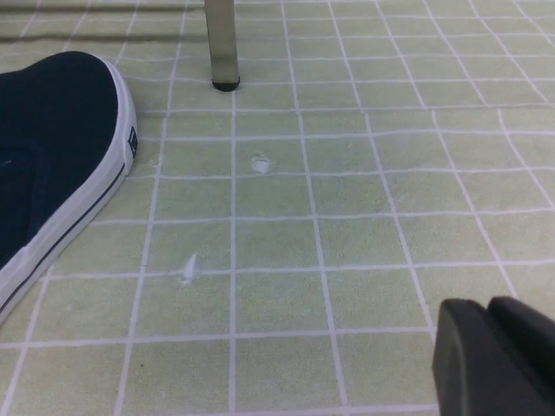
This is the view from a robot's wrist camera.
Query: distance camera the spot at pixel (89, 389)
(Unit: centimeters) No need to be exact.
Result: About 22 cm.
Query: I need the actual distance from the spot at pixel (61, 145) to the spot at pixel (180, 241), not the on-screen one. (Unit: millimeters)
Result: About 82 mm.
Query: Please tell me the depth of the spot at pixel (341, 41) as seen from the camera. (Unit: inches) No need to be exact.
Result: About 19 in.
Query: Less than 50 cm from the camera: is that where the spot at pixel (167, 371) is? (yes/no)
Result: Yes.
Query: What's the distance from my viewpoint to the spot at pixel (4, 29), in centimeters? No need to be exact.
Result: About 48 cm.
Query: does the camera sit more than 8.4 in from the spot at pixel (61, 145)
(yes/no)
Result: Yes.
